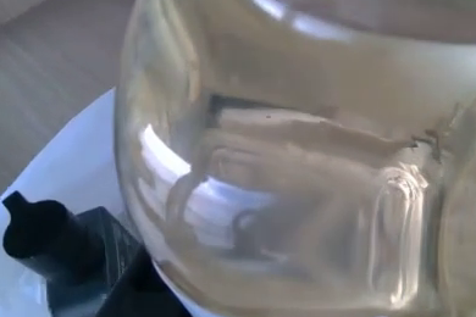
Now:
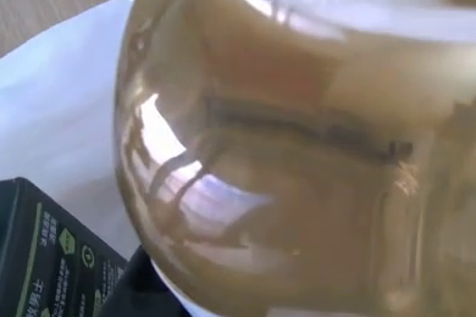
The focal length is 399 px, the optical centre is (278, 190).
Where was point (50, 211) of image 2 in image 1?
[111, 227]
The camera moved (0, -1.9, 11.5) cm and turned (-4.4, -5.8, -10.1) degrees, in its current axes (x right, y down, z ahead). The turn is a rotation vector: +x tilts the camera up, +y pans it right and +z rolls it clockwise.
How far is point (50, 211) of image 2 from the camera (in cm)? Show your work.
In image 1: (111, 227)
Lens distortion: small
Corrected for the turn = (111, 227) rotated by (4.4, 5.8, 10.1) degrees = (156, 170)
Disparity in x = 156 − 50 = 106 px
Pixels from centre = 156 − 278 = -122 px
Depth = (focal length × move right − pixels from centre × move ahead) ÷ disparity = (399 × 0 − (-122) × 11.5) ÷ 106 = (0 − (-1403)) ÷ 106 = 1403 ÷ 106 = 13.2 cm
